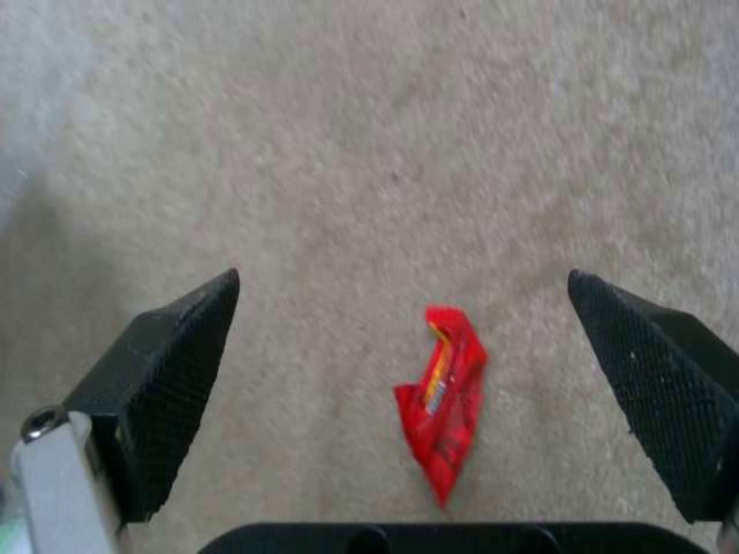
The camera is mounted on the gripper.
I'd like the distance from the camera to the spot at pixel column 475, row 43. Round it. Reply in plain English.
Approximately 25 centimeters.
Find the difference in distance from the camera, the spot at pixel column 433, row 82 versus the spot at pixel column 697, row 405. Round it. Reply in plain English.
Roughly 17 centimeters.
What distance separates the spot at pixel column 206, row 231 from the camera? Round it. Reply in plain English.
I'd say 26 centimeters.
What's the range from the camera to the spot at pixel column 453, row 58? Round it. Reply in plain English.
Somewhere near 25 centimeters.
